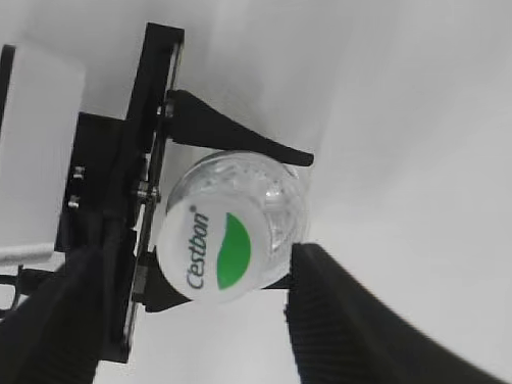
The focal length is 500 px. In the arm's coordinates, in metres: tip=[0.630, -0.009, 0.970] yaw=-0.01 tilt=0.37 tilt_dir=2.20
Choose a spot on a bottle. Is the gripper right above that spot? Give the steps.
Bottle: at (234, 222)
Spot straight below the gripper: (206, 269)
Error right in the picture ~ 0.007 m
Error up in the picture ~ 0.013 m
Picture right, in the arm's axes = (cos(yaw), sin(yaw)) = (cos(-0.01), sin(-0.01)) = (1.000, -0.010)
Picture up, in the arm's axes = (-sin(yaw), cos(yaw)) = (0.010, 1.000)
Move = error right * picture right + error up * picture up = 0.007 * (1.000, -0.010) + 0.013 * (0.010, 1.000) = (0.007, 0.013) m
Goal = tip + move = (0.630, -0.009) + (0.007, 0.013) = (0.637, 0.004) m
Distance to move = sqrt(0.007**2 + 0.013**2) = 0.015 m
Lined up (within 0.02 m)? 0.015 < 0.02, so yes
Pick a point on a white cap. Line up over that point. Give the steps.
White cap: at (215, 237)
Spot straight below the gripper: (206, 269)
Error right in the picture ~ 0.002 m
Error up in the picture ~ 0.008 m
Picture right, in the arm's axes = (cos(yaw), sin(yaw)) = (cos(-0.01), sin(-0.01)) = (1.000, -0.010)
Picture up, in the arm's axes = (-sin(yaw), cos(yaw)) = (0.010, 1.000)
Move = error right * picture right + error up * picture up = 0.002 * (1.000, -0.010) + 0.008 * (0.010, 1.000) = (0.002, 0.008) m
Goal = tip + move = (0.630, -0.009) + (0.002, 0.008) = (0.632, -0.001) m
Distance to move = sqrt(0.002**2 + 0.008**2) = 0.008 m
Lined up already (within 0.02 m)? 0.008 < 0.02, so yes
